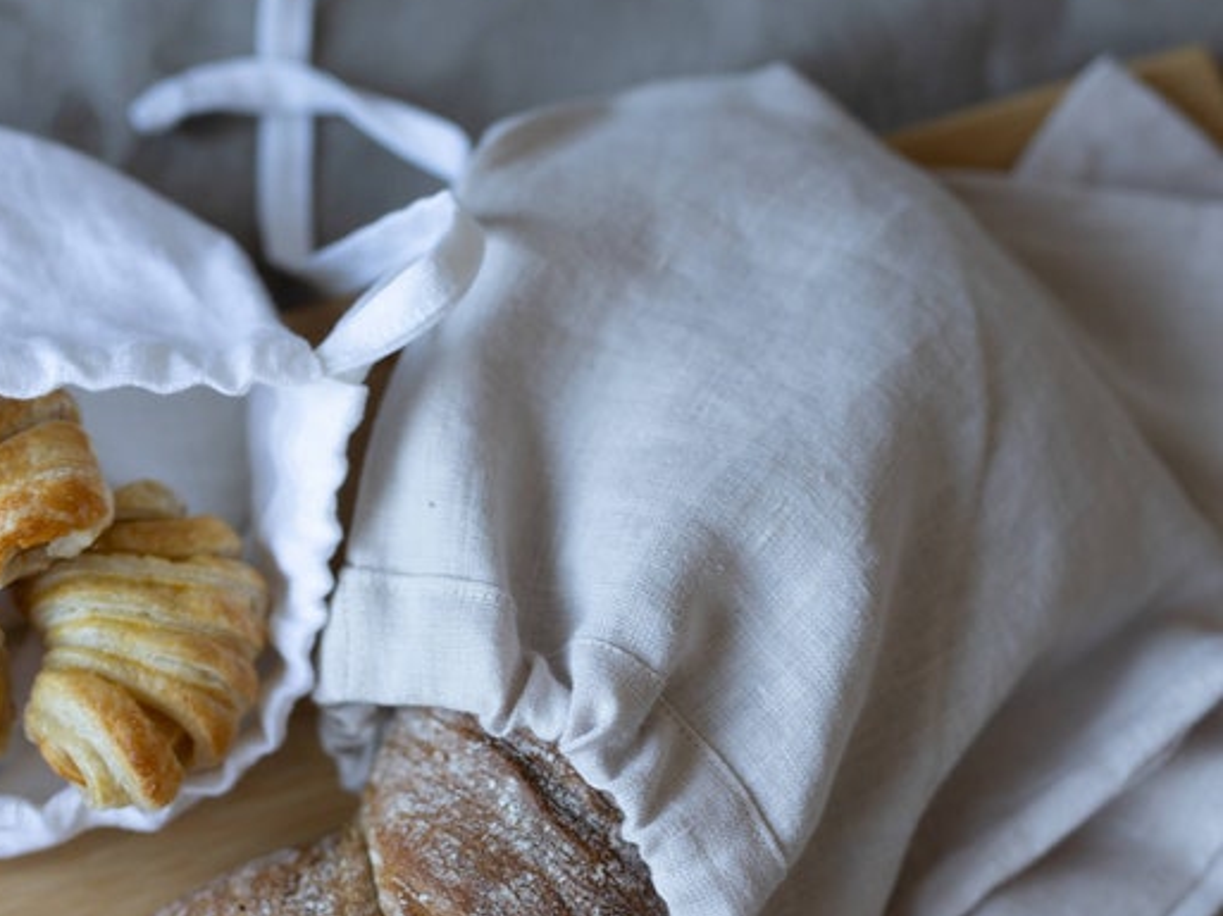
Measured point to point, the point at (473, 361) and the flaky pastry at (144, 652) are 11.9 cm apart.
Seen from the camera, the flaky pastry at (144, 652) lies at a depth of 74.9 cm.
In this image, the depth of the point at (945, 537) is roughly 79.1 cm.
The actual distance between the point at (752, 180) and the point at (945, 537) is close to 11.7 cm.
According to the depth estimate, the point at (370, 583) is 75.9 cm from the camera.
